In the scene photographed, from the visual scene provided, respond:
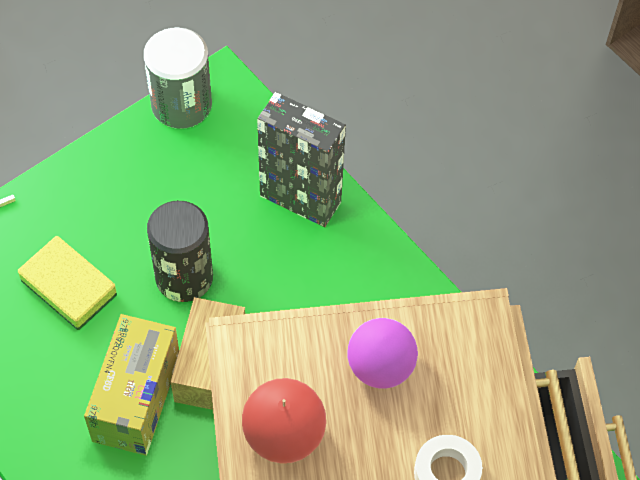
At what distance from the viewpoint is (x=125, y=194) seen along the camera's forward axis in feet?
5.734

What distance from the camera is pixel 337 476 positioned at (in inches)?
50.57

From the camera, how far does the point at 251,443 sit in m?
1.256

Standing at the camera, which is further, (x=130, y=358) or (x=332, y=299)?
(x=332, y=299)

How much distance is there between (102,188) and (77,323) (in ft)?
0.612

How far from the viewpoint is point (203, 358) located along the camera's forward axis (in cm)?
158.8

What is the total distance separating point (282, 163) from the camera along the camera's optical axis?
1658 mm

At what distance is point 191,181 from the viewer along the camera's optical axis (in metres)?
1.758

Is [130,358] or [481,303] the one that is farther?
[130,358]

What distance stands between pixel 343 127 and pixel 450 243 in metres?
1.014

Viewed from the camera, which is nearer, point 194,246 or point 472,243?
point 194,246

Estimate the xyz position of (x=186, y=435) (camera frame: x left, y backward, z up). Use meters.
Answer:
(0.144, -1.602, -0.211)

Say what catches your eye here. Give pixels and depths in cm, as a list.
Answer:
- box (300, 159): 163.0 cm
- ball (382, 353): 127.7 cm

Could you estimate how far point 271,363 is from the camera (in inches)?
52.57

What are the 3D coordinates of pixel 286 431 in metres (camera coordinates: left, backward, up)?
(0.028, -1.238, -0.160)

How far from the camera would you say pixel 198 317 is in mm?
1611

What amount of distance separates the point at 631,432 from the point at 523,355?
1133mm

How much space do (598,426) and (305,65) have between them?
1426 millimetres
